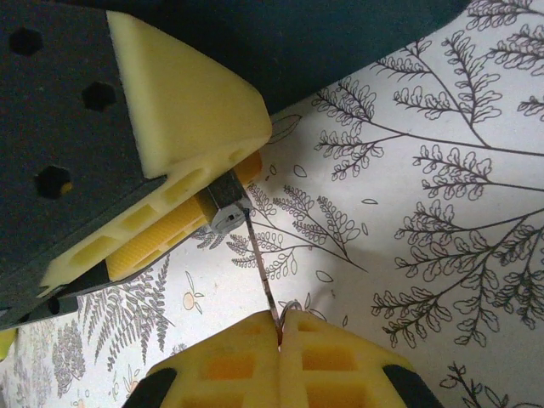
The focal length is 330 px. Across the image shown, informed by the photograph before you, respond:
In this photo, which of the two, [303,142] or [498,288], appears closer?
[498,288]

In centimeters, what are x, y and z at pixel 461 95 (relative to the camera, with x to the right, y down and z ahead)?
(4.7, -2.7, 8.4)

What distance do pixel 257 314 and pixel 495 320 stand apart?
0.180ft

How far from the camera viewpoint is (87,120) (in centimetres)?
5.7

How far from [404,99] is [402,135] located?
1.1 cm

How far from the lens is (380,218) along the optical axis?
0.094m

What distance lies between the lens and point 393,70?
98mm

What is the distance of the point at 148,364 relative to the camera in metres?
0.168

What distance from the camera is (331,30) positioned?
0.087 metres

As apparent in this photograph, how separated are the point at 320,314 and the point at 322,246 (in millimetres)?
21

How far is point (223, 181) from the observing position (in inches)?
3.35

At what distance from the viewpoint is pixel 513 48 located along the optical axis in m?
0.077

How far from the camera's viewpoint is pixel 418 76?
9.2cm

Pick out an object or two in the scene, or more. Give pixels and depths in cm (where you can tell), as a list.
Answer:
- padlock (226, 206): 8.5 cm
- key (263, 274)

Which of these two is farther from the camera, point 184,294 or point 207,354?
point 184,294

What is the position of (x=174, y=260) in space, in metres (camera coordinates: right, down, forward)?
(-0.049, 0.028, 0.164)

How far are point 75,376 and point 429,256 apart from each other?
0.849 ft
